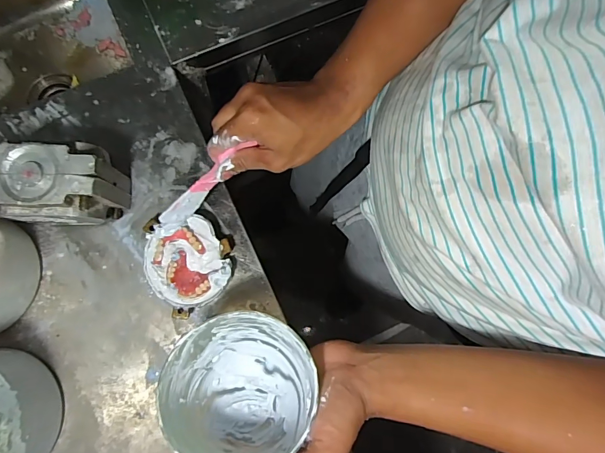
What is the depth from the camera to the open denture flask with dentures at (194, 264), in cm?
47.0
